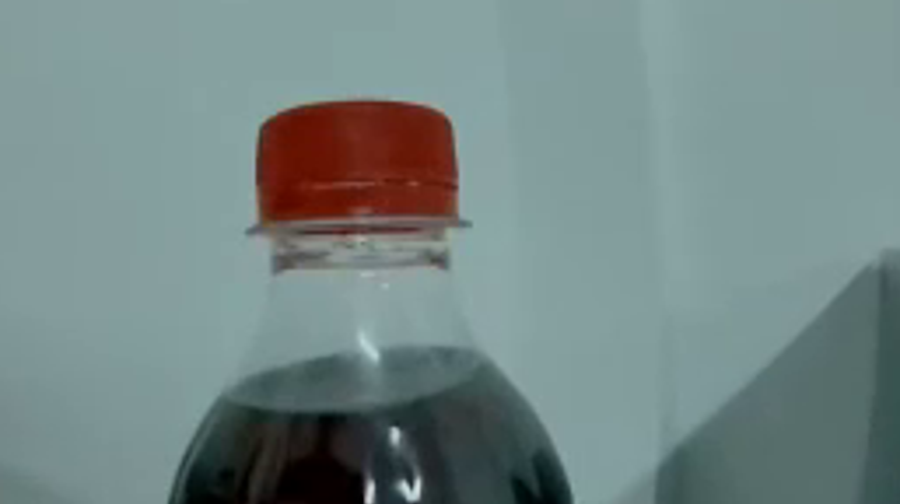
In camera coordinates, the red cap has a depth of six centimetres.
The distance from the camera to the bottle comes out to six centimetres.
The span of the red cap along its longest direction is three centimetres.
